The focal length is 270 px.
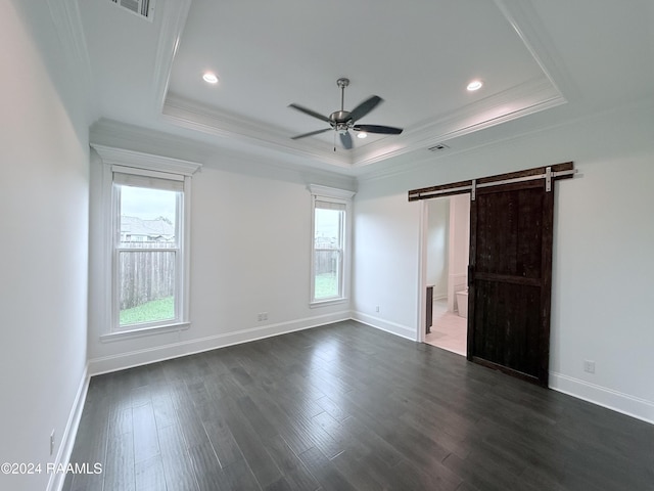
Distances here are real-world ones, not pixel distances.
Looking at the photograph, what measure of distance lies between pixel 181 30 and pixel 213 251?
2600 mm

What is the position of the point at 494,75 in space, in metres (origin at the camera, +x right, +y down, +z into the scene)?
(1.54, -1.57, 2.51)

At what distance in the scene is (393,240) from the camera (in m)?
4.71

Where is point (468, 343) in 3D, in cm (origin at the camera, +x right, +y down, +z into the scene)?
(190, 131, 365)

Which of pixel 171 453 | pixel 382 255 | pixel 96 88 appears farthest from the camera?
pixel 382 255

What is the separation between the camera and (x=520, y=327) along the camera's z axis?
3.19 metres

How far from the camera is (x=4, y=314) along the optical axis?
1044mm

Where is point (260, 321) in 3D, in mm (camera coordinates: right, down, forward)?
(-1048, 1193, 4258)

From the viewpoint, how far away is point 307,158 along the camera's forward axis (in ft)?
13.8

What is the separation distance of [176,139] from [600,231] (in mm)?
4849

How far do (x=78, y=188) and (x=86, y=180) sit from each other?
492mm

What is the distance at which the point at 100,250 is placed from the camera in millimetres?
3035

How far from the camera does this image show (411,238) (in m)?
4.44

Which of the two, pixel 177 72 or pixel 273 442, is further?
pixel 177 72

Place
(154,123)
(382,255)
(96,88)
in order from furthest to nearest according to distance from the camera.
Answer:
(382,255), (154,123), (96,88)

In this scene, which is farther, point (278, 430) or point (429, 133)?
point (429, 133)

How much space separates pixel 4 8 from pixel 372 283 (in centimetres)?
483

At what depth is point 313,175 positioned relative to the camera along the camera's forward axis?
4.84 metres

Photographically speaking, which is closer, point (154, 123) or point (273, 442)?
point (273, 442)

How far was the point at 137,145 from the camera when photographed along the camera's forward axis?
3.25 m

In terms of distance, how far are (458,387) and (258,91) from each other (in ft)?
12.5

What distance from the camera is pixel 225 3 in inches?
70.8

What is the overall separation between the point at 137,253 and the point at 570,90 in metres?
4.74
